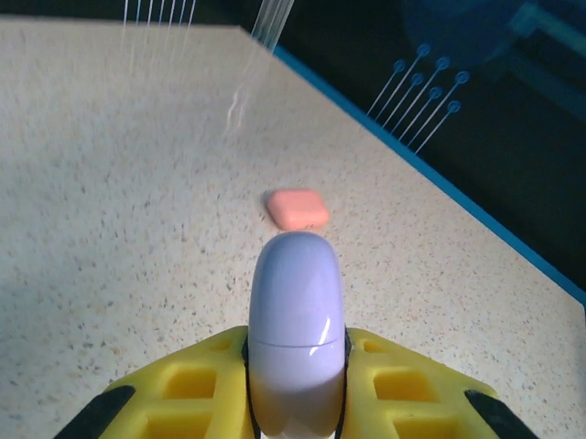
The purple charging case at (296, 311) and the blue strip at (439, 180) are 571 millimeters apart.
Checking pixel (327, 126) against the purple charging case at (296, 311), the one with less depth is the purple charging case at (296, 311).
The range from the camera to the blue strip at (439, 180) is 582 millimeters.
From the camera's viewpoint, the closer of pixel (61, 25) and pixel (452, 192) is pixel (61, 25).
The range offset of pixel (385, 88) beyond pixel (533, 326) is 201 millimeters.
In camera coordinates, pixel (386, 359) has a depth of 74 millimeters.
